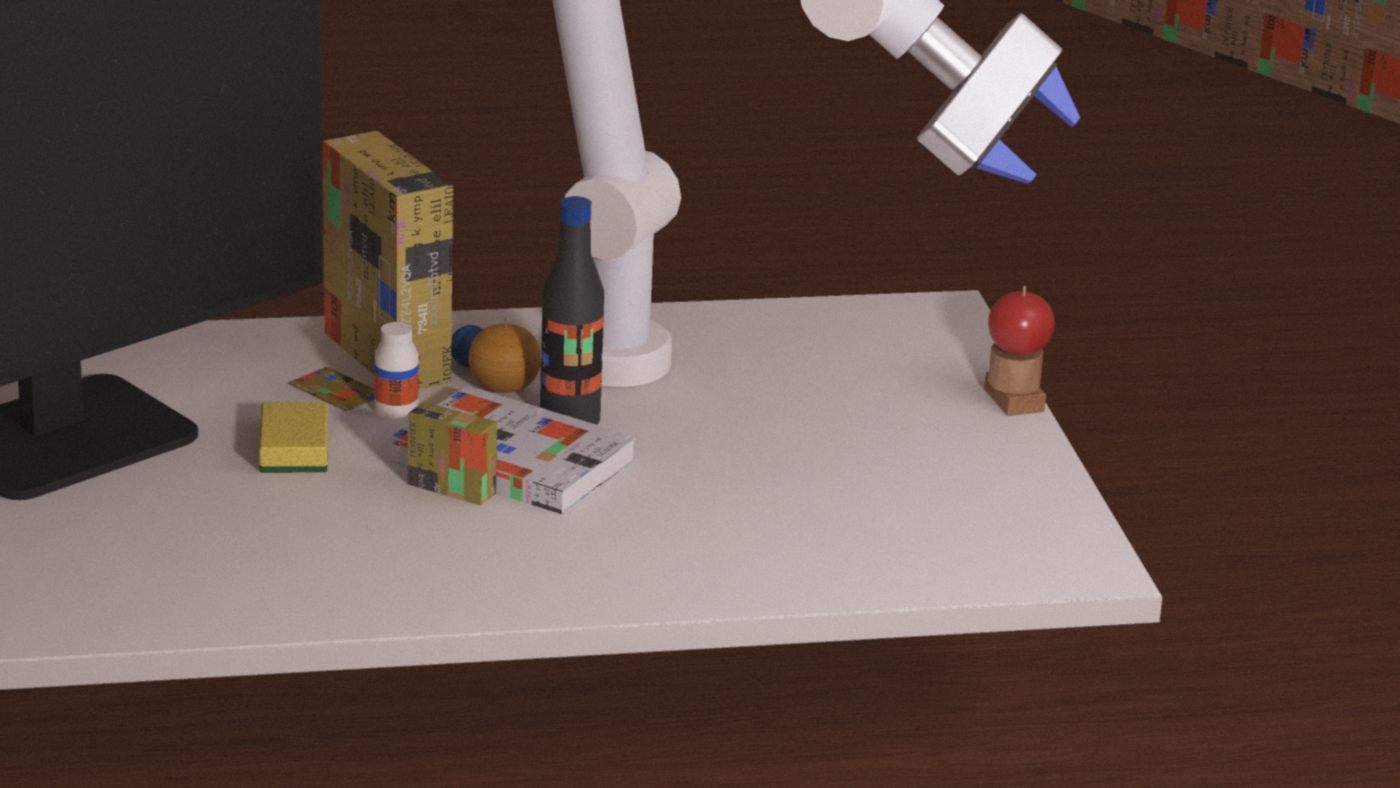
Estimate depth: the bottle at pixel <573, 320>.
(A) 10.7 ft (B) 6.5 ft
A
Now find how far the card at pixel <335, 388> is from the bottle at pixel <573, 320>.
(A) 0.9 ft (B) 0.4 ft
A
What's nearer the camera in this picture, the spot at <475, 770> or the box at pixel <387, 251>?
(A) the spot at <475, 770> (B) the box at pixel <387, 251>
B
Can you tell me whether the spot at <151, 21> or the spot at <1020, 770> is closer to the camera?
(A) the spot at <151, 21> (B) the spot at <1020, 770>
A
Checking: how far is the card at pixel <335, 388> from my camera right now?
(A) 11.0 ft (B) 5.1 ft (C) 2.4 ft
A
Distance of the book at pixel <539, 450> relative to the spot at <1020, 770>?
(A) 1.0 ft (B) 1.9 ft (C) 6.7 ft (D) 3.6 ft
D
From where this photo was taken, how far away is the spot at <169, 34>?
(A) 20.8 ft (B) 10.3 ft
B
